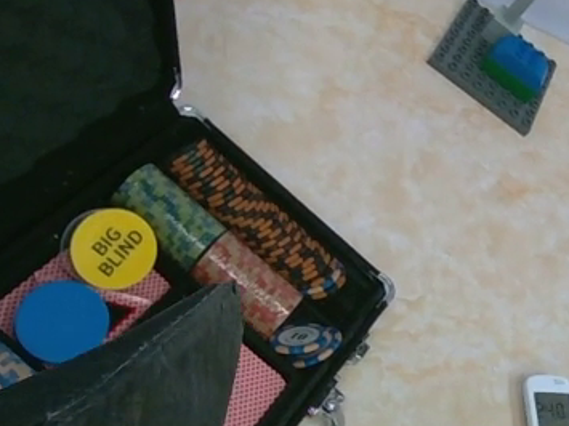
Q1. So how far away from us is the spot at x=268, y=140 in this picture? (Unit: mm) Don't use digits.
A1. Five hundred seventy-nine millimetres.

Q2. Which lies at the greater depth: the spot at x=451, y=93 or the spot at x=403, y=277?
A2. The spot at x=451, y=93.

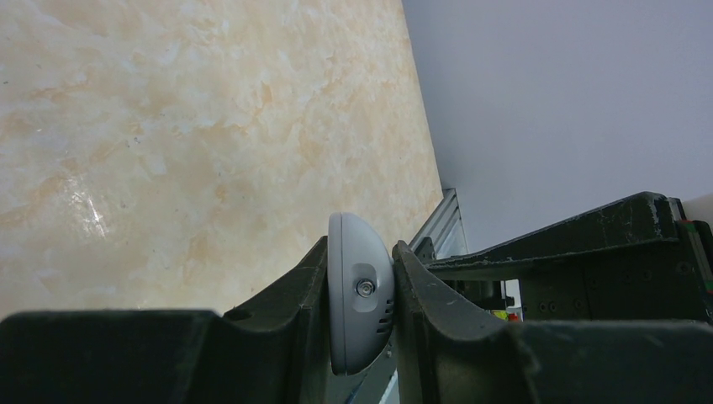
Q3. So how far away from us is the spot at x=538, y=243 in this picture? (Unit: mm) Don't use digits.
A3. One hundred seventy-five millimetres.

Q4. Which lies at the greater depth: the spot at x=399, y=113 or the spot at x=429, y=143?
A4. The spot at x=429, y=143.

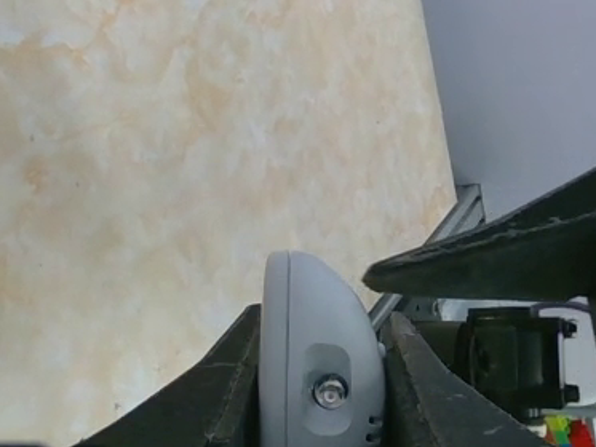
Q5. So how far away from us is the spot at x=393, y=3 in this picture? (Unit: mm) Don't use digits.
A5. Six hundred forty-four millimetres.

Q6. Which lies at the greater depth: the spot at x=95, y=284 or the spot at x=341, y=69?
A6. The spot at x=341, y=69.

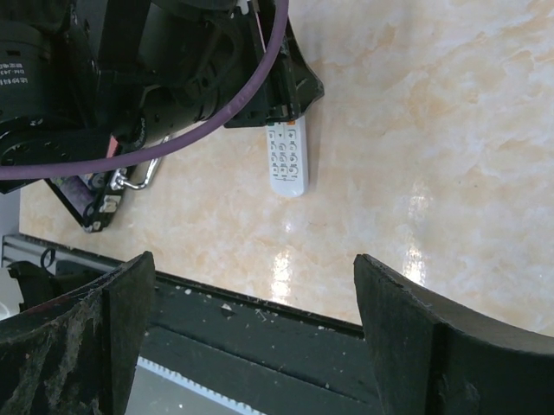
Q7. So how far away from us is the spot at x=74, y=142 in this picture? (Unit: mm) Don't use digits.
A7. One hundred ninety-seven millimetres.

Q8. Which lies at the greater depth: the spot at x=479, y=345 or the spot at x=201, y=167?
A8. The spot at x=201, y=167.

